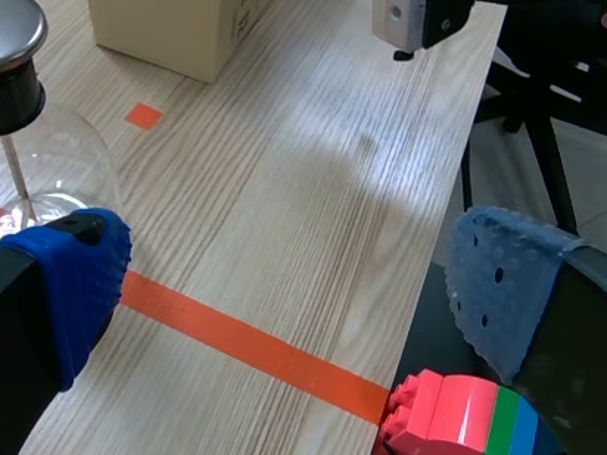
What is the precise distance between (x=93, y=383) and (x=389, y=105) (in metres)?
0.276

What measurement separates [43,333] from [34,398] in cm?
1.1

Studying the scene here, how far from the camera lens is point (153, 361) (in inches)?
11.55

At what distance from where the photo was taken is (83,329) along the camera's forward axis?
10.6cm

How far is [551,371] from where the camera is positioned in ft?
0.331

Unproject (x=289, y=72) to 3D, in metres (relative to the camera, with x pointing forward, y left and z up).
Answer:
(0.427, 0.011, 0.115)

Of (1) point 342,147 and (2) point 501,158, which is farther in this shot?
(2) point 501,158

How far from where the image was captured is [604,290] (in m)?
0.089

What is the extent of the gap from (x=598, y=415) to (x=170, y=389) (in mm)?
231

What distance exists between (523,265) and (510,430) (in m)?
0.183

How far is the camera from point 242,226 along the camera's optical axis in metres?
0.348

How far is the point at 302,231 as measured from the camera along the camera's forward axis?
35.3cm

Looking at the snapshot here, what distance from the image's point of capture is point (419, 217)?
37.5cm

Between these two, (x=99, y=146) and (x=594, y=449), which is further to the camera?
(x=99, y=146)

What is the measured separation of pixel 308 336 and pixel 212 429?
0.071 metres

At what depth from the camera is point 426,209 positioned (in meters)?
0.379

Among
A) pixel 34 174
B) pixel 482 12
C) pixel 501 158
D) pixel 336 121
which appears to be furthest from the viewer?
pixel 501 158

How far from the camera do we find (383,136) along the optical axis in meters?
0.408

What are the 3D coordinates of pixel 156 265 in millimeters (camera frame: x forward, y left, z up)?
(322, 83, -22)

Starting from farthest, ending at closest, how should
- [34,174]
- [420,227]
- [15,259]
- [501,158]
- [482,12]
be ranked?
[501,158] > [482,12] > [420,227] > [34,174] > [15,259]

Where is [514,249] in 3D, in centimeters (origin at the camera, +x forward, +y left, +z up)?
(10.8, -3.7, -0.4)

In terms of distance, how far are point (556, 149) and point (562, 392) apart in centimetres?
128.8

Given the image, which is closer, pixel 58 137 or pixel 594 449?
pixel 594 449
